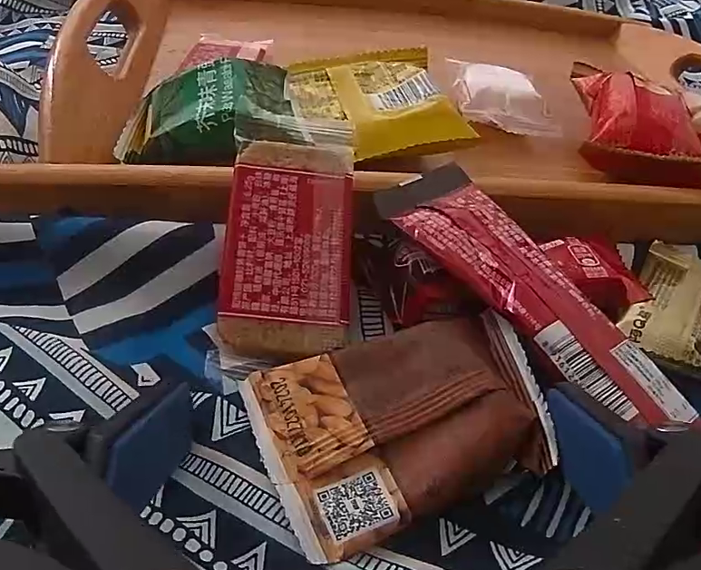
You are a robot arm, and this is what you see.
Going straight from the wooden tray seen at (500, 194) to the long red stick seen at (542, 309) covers 5.5 cm.
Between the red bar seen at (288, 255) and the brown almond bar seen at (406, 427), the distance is 6.0 cm.
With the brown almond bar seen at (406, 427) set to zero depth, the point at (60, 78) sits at 7.0 cm.
